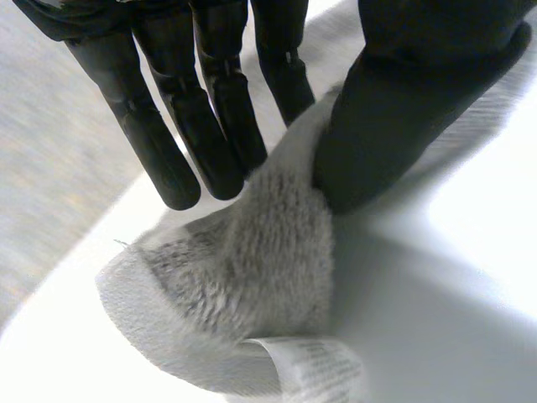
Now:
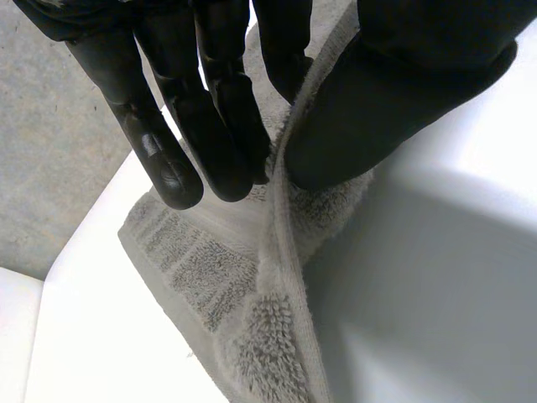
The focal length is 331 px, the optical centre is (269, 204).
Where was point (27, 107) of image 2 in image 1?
[19, 152]
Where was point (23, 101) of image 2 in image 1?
[15, 145]
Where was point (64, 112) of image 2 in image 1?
[58, 159]
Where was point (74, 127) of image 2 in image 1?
[66, 175]
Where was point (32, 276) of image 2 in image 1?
out of view
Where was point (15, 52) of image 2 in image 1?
[18, 97]
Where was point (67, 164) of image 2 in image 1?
[51, 215]
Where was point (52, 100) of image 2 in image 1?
[47, 146]
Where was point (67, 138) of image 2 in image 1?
[56, 187]
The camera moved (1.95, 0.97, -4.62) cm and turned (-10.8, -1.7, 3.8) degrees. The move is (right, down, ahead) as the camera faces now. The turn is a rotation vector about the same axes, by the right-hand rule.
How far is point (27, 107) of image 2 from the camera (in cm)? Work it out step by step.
Same point in image 1: (19, 152)
Lens distortion: small
With the camera's turn undone = (19, 152) rotated by (10.8, 1.7, -3.8) degrees = (19, 104)
Parallax in x = 19 − 27 = -8 px, too small to triangulate
Estimated depth ≈ 59.0 cm
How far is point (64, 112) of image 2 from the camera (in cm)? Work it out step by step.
Same point in image 1: (58, 159)
Lens distortion: small
With the camera's turn undone = (58, 159) rotated by (10.8, 1.7, -3.8) degrees = (59, 109)
Parallax in x = 59 − 64 = -5 px, too small to triangulate
Estimated depth ≈ 61.8 cm
